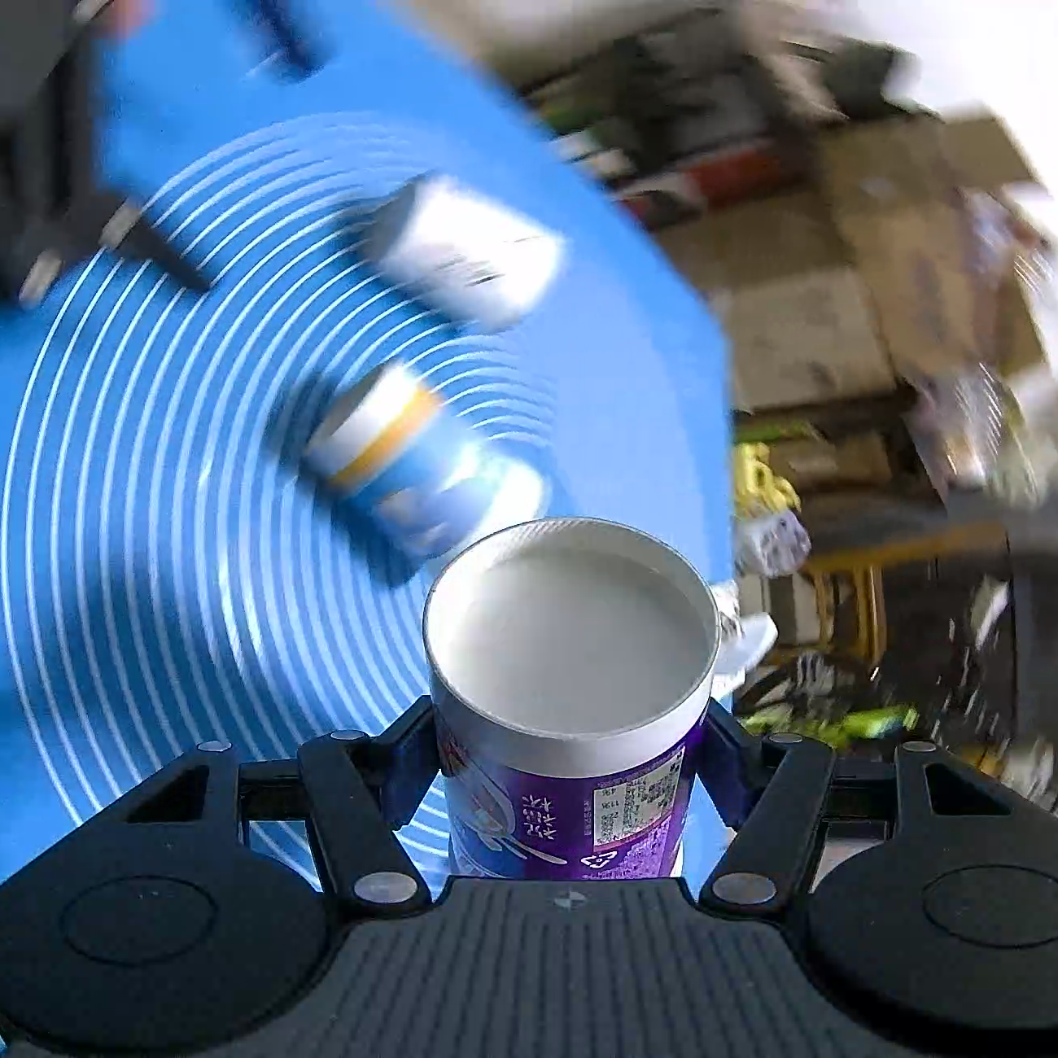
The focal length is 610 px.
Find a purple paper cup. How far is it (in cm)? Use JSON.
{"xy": [572, 701], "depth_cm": 9.2}
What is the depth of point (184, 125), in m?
0.16
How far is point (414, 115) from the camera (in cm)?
26.7
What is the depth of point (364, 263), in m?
0.24
